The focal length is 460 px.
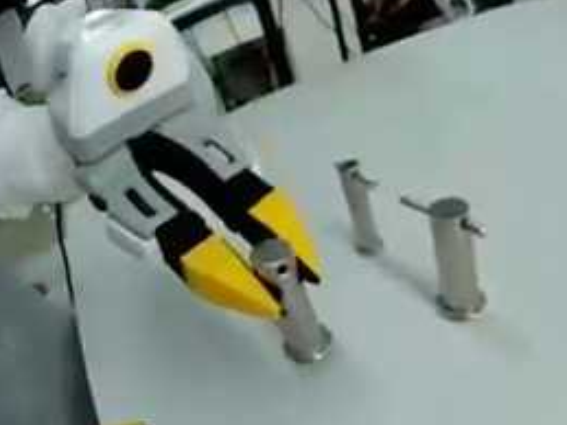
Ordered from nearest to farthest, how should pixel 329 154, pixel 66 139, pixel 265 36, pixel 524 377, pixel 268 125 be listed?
1. pixel 524 377
2. pixel 66 139
3. pixel 329 154
4. pixel 268 125
5. pixel 265 36

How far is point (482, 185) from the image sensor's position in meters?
0.319

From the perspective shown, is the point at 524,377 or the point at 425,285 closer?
the point at 524,377

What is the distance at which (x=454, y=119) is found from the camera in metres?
0.426

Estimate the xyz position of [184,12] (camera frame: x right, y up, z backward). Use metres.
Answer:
(-0.163, 0.301, -0.653)

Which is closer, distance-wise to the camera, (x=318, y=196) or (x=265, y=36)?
(x=318, y=196)

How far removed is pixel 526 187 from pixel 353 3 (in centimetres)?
221.4

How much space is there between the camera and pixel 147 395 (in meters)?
0.254

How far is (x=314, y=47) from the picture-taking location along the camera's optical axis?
7.376 feet

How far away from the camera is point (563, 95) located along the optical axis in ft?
1.326

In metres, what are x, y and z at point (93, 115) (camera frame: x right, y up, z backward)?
(-0.096, 0.047, -0.213)

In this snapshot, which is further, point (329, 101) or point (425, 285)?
point (329, 101)

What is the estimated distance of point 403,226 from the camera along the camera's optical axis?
308mm

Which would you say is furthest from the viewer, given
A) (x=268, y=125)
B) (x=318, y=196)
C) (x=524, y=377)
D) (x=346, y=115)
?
(x=268, y=125)

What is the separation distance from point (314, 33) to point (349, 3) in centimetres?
24.2

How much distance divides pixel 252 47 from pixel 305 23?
0.348 m

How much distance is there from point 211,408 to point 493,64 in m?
0.525

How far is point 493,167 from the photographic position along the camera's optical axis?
334 mm

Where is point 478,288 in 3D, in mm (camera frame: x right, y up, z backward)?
(98, -39, -218)

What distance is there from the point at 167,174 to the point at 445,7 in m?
2.500

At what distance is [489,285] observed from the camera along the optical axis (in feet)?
0.775

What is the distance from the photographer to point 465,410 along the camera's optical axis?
0.179 meters
